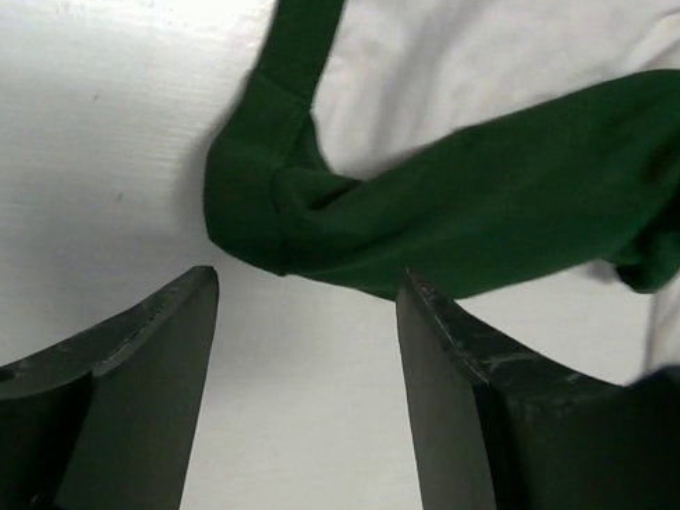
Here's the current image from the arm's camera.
- L/R offset from the gripper to the green cloth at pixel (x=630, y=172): 131 mm right
- viewer distance to the green cloth: 224 mm
